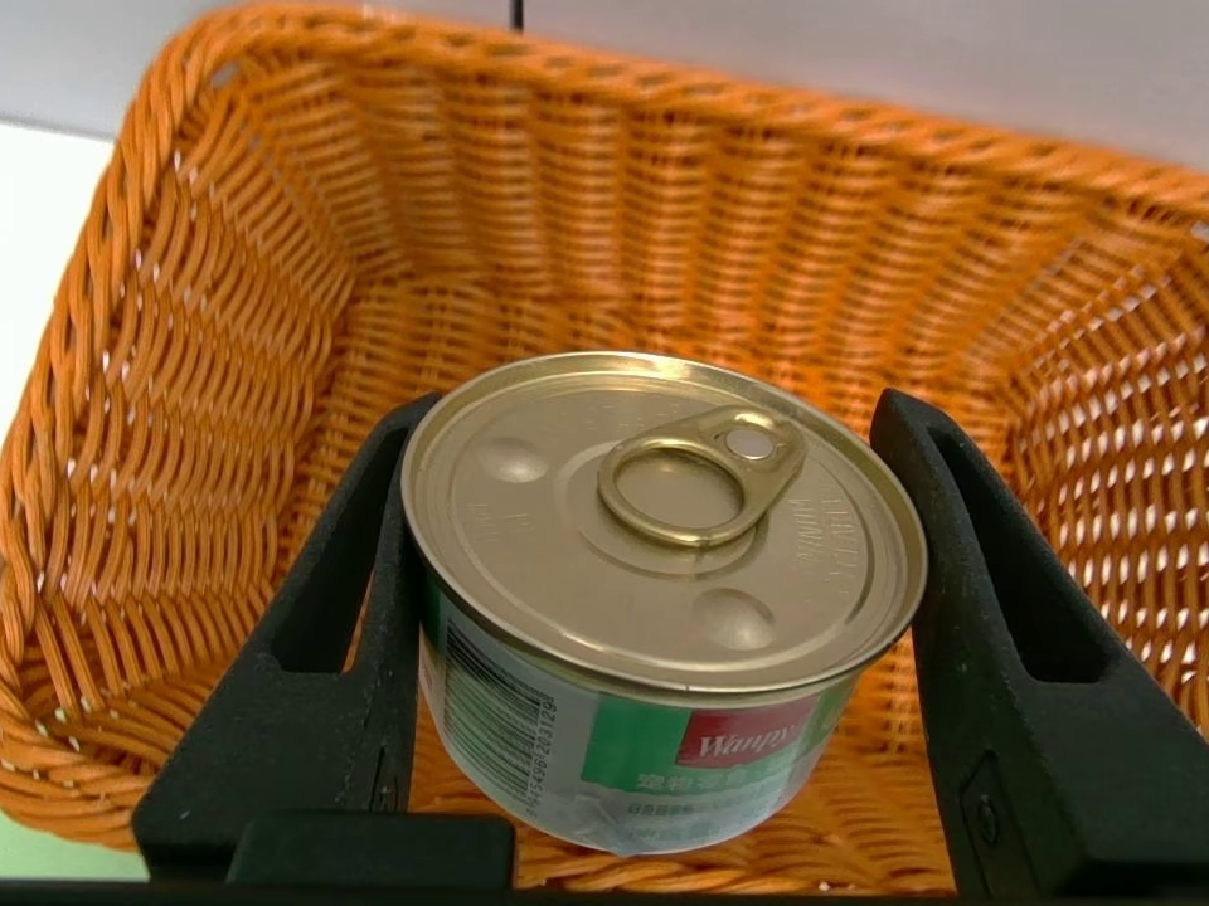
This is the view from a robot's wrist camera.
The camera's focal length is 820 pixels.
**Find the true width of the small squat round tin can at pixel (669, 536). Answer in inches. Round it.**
Probably around 2 inches.

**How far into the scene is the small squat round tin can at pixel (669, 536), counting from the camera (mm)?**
Maybe 92 millimeters.

